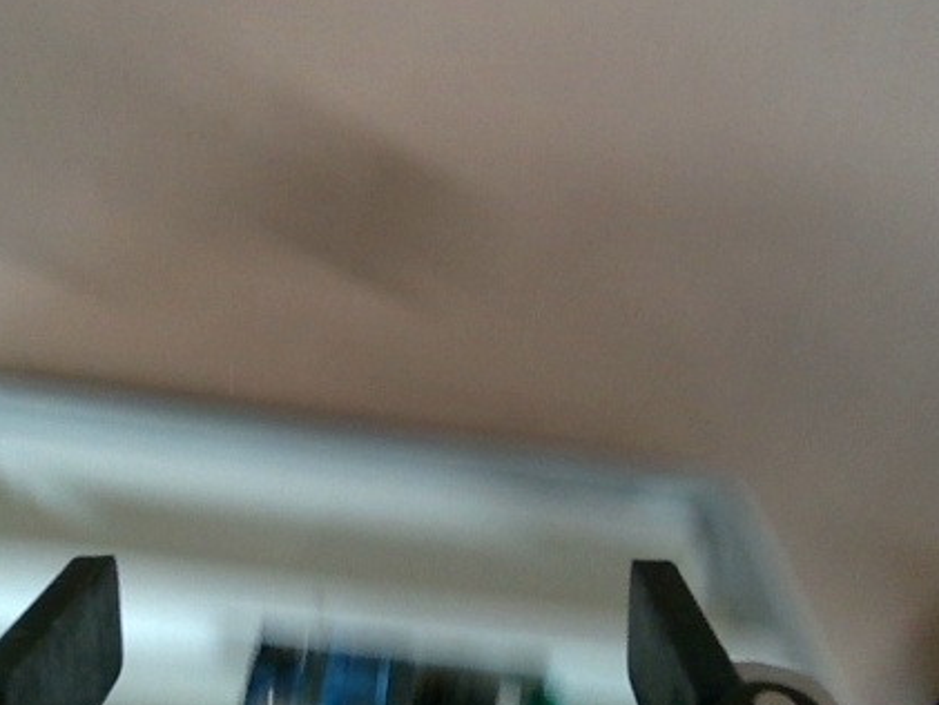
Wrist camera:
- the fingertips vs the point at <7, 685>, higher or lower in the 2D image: Higher.
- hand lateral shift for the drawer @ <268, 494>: Left by 41mm.
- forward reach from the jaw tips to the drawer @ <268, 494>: 111mm.
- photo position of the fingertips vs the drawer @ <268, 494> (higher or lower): Lower.
